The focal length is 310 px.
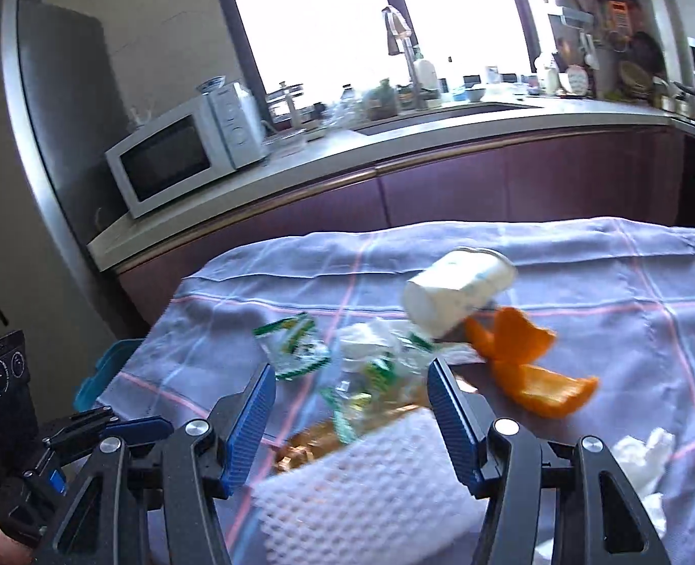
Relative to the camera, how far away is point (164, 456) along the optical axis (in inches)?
2.37

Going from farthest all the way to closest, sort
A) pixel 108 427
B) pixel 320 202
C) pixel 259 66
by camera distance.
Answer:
pixel 259 66 → pixel 320 202 → pixel 108 427

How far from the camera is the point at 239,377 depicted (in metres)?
0.284

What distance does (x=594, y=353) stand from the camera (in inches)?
7.47

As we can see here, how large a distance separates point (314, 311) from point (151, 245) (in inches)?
22.17

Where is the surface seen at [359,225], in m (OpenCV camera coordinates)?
(0.029, -0.134, 0.725)

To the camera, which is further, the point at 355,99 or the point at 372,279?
the point at 355,99

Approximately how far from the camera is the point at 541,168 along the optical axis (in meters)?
0.706

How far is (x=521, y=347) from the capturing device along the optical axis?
0.177 metres

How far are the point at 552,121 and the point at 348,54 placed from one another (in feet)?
2.876

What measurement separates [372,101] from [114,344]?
3.599ft

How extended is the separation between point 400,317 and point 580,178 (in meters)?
0.886

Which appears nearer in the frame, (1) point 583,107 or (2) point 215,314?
(2) point 215,314

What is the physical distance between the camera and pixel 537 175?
71.6 centimetres

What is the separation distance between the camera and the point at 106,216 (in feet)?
2.383

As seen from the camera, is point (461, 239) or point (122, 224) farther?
point (122, 224)

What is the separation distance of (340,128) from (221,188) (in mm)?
547

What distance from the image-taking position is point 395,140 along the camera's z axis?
0.634 m

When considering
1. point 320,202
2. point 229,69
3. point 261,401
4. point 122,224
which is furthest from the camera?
point 229,69

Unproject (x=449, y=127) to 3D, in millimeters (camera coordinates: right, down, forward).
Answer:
(235, -359, 631)

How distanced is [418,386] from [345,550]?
115 mm

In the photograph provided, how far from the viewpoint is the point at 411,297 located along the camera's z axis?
25.8 centimetres

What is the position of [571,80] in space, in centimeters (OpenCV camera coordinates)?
(108.1, -99.3, 97.5)
